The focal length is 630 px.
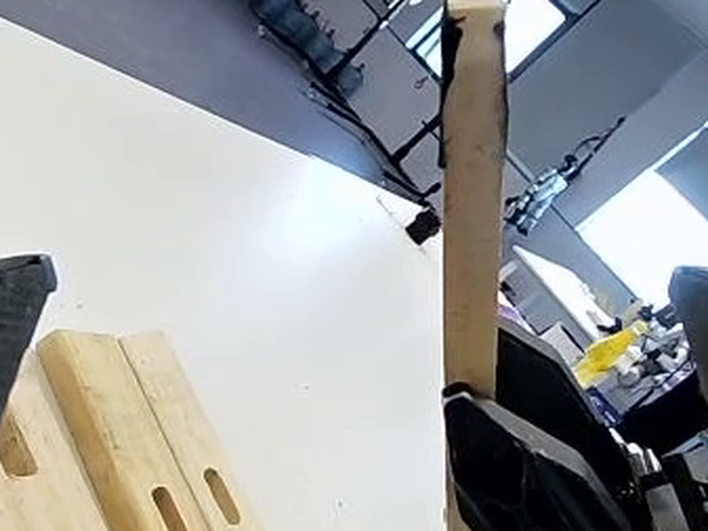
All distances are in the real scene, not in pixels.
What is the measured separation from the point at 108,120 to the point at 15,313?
0.56m

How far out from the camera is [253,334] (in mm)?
525

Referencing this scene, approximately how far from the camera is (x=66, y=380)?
32.3 cm

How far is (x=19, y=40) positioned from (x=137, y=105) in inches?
4.81

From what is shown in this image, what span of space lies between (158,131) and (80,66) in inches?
3.61

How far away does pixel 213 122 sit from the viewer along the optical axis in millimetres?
795

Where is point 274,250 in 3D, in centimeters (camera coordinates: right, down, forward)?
(-8.4, -1.6, 67.2)

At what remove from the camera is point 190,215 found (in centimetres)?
59.0

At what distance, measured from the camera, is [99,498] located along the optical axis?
30.2 centimetres

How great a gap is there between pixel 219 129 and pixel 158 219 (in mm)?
294

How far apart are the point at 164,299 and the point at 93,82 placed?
0.27m

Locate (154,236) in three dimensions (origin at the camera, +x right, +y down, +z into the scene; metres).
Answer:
(-0.161, -0.024, 0.518)

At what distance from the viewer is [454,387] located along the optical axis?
172 millimetres

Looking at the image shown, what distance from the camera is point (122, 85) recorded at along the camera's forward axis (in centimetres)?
66.7

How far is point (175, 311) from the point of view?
1.539ft

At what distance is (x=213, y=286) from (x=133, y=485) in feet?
0.81

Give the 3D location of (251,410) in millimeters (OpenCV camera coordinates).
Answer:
(-72, 101, 451)

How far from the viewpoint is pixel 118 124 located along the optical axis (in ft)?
1.97
